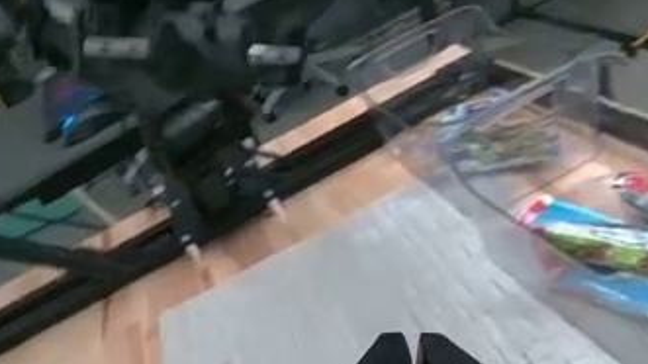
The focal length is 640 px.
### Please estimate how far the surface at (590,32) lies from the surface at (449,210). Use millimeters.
about 2370 mm

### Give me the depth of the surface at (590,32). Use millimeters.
about 2659 mm

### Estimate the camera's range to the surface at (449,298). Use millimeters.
about 501 mm

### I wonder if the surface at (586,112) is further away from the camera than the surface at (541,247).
yes

